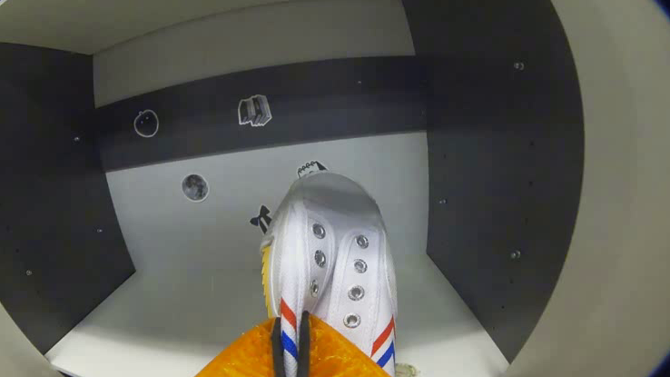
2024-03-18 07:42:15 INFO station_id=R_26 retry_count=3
the depth at the cabinet shelf at pixel (143,325) (cm)? Roughly is fine. 25 cm.
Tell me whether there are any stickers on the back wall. Yes, there are several small stickers on the back wall.
For pixel (365,292) and pixel (165,43), whose distance to the camera is larger? Pixel (165,43).
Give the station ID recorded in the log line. The station ID is R_26.
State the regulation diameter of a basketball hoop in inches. A regulation basketball hoop is 18 inches in diameter.
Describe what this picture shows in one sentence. An orange gripper with dark tips holds a white sneaker with red and blue stripes inside a grey and white compartment decorated with small stickers.
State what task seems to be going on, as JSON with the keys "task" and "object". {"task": "placing in or taking out of a compartment", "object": "shoe"}
